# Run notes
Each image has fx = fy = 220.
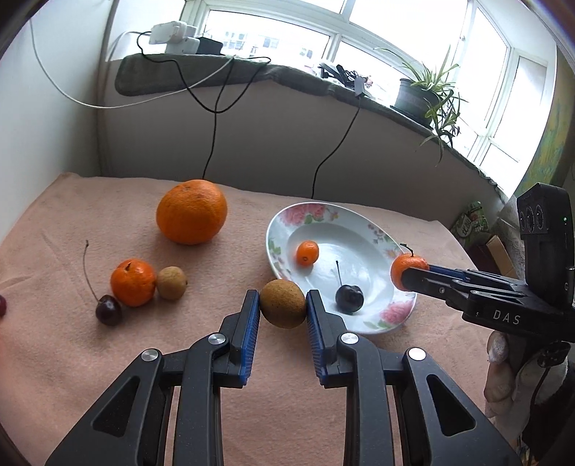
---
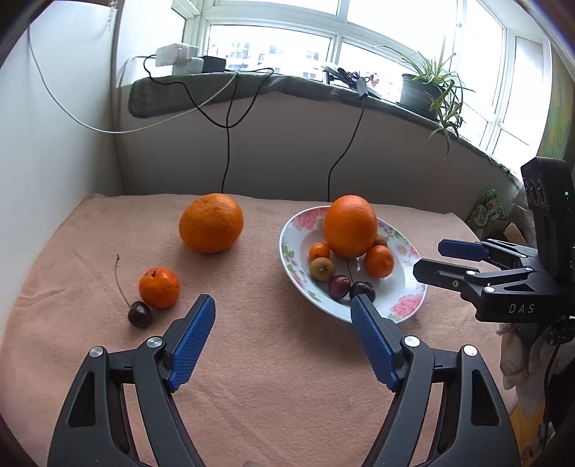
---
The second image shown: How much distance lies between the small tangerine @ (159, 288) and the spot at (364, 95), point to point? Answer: About 0.473m.
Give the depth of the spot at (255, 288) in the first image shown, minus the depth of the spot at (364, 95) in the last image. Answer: -0.160m.
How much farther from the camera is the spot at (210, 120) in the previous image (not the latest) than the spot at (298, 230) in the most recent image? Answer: 0.102m.
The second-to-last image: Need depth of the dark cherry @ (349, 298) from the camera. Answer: About 0.193m.
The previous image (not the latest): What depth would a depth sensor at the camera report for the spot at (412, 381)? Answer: About 0.052m.
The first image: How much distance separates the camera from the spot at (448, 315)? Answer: About 0.235m.
